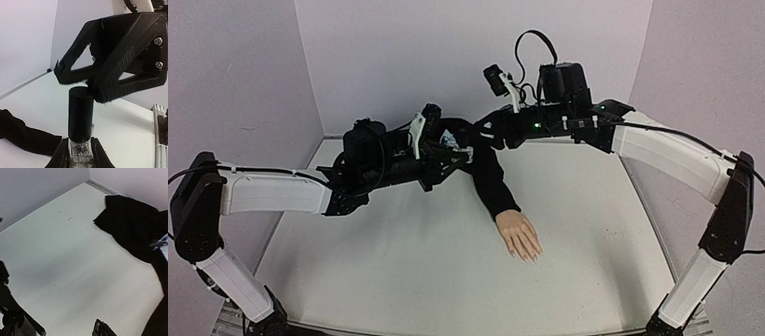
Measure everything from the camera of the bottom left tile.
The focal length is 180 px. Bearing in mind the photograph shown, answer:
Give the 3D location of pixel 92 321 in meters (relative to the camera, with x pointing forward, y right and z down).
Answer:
(0.406, 0.024, 0.165)

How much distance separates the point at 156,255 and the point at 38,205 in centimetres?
51.0

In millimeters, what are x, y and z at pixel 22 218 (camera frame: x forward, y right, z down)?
(690, -249, -138)

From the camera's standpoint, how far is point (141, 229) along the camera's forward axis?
492 mm

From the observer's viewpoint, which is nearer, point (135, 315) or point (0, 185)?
point (135, 315)

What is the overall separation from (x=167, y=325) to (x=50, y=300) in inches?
11.44

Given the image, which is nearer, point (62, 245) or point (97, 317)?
point (97, 317)

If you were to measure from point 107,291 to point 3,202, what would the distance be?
488mm

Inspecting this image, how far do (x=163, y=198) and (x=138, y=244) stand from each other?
0.189 meters

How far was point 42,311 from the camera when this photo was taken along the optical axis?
1.427 ft

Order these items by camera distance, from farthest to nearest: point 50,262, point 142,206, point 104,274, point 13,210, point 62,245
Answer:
point 13,210, point 142,206, point 62,245, point 50,262, point 104,274

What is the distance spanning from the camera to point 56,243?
22.54 inches

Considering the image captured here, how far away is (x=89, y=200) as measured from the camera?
68.7 cm

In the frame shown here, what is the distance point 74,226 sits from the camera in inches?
24.02

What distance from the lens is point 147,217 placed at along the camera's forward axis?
53.3cm

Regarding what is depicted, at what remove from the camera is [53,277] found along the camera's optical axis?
49.6 cm

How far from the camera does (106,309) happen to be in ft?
1.382

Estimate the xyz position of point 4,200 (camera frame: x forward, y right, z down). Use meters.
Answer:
(0.610, -0.298, -0.193)

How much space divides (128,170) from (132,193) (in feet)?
0.311

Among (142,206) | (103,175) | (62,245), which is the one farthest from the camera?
(103,175)

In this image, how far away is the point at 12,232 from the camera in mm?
638

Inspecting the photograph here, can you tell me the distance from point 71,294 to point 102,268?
0.110 meters

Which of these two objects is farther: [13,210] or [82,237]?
[13,210]
